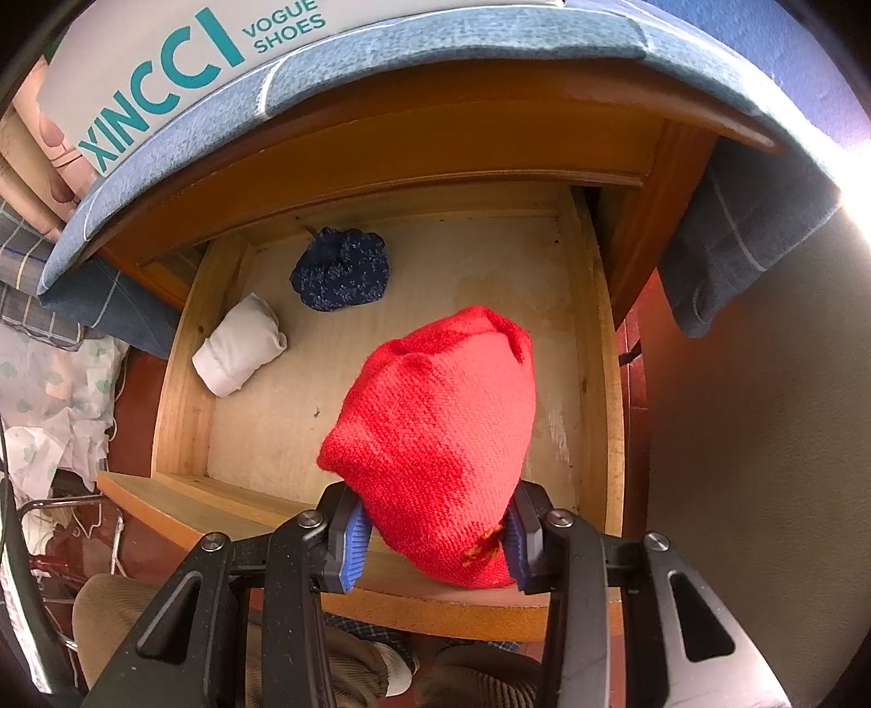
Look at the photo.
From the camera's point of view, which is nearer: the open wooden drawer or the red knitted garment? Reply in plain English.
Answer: The closer one is the red knitted garment.
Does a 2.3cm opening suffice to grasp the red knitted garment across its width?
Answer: no
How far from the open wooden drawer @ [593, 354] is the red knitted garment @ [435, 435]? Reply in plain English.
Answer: Just about 15.4cm.
